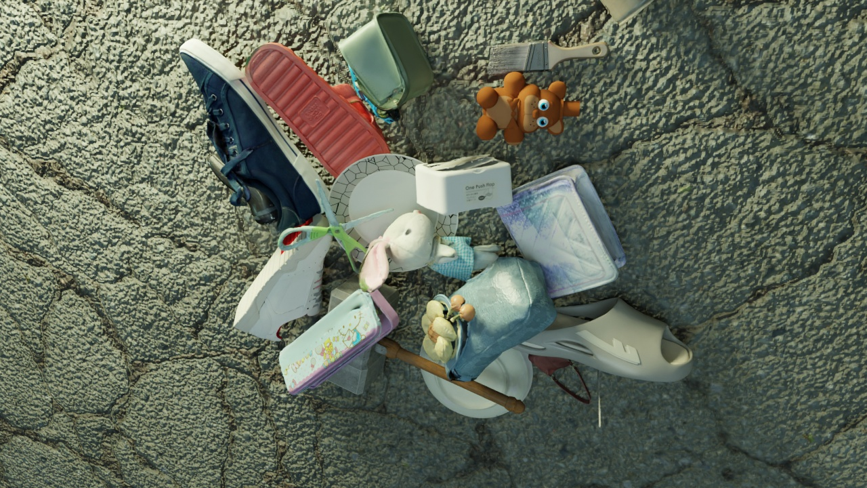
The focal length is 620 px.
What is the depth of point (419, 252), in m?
0.809
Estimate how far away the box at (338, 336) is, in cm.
90.0
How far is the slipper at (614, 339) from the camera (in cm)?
85.1
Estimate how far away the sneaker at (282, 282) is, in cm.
97.5
